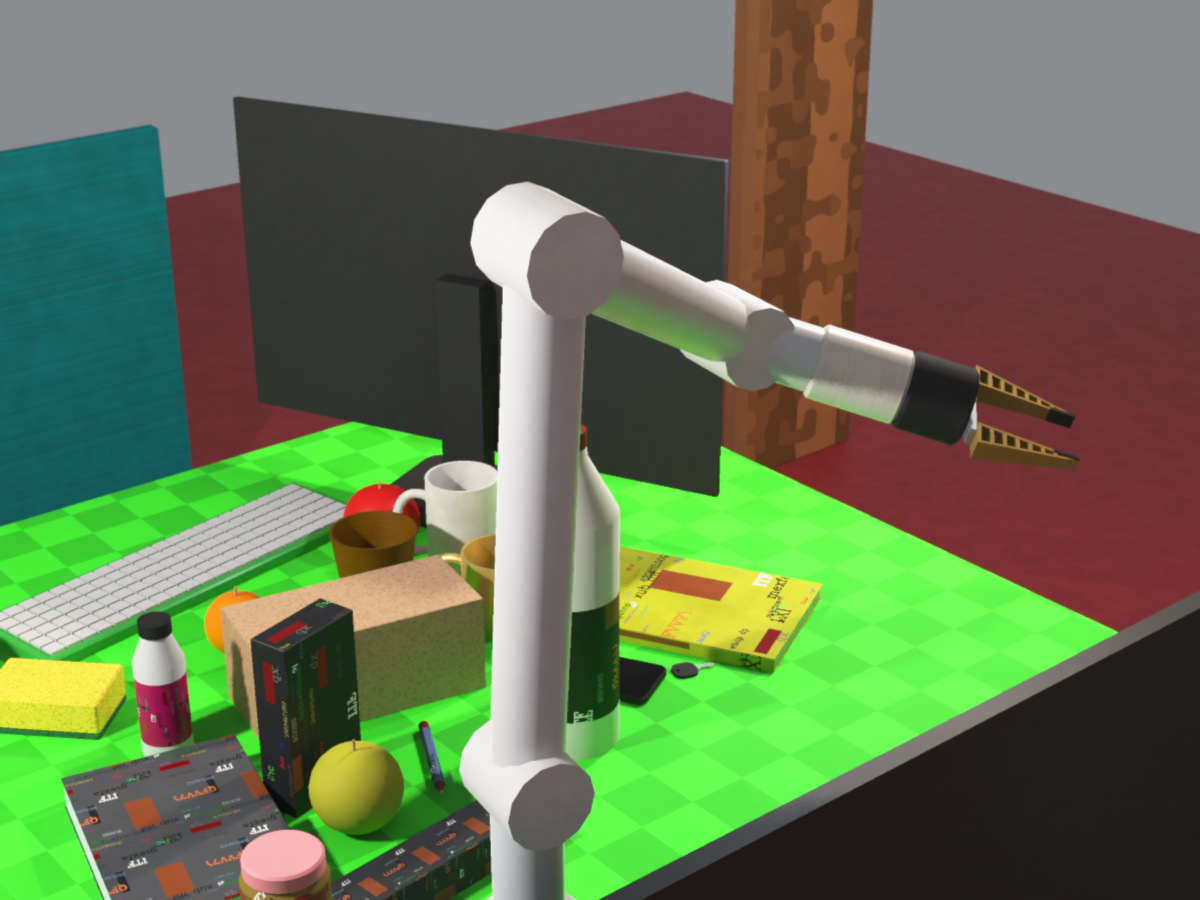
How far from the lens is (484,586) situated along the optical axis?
75.14 inches

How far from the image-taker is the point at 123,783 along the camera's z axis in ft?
5.384

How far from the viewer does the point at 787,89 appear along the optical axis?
13.584 ft

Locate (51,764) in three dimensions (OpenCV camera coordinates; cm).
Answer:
(-49.9, 28.6, 172.1)

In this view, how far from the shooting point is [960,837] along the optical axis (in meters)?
1.607

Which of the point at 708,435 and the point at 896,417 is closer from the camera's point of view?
the point at 896,417

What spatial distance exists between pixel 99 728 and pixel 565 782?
57.9 centimetres

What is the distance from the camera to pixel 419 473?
2266 mm

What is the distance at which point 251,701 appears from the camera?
175.2 cm

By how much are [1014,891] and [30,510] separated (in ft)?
8.918

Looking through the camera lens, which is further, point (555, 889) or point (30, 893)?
point (30, 893)

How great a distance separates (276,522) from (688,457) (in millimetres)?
472

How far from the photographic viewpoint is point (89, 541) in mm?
2127

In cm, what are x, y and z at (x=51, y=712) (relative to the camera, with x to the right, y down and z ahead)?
(-50.7, 24.3, 175.0)

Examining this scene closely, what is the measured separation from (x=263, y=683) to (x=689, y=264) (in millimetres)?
654

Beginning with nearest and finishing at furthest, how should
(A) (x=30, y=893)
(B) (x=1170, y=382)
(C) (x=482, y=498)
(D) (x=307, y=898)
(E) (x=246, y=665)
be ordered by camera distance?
(D) (x=307, y=898) → (A) (x=30, y=893) → (E) (x=246, y=665) → (C) (x=482, y=498) → (B) (x=1170, y=382)

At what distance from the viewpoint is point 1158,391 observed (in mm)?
4950
